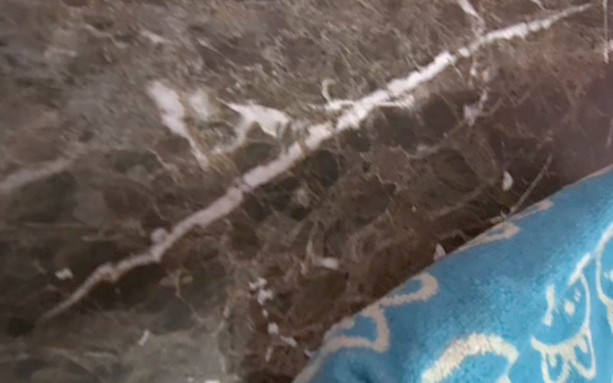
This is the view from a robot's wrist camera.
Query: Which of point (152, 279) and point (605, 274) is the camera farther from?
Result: Point (605, 274) is further away.
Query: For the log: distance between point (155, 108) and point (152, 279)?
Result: approx 5 centimeters
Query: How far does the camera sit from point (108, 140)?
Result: Estimated at 14 centimeters.
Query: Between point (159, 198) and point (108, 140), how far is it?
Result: 2 centimeters or so.
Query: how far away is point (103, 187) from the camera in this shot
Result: Somewhere near 14 centimeters.
